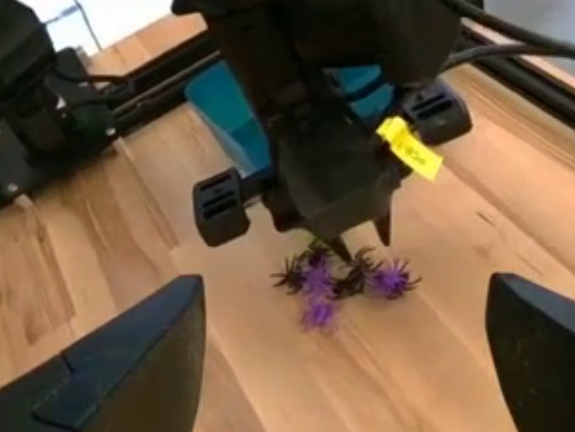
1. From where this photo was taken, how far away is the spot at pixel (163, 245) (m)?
The camera is 0.524 metres from the spot at pixel (163, 245).
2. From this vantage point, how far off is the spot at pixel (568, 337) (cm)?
8.0 centimetres, roughly.
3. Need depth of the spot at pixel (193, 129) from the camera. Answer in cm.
Somewhere near 61.3 centimetres.
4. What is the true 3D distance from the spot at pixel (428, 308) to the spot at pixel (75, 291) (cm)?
My estimate is 29.0 centimetres.
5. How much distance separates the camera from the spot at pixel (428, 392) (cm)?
It's 38.5 centimetres away.
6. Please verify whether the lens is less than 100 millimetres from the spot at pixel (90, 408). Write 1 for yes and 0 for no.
1
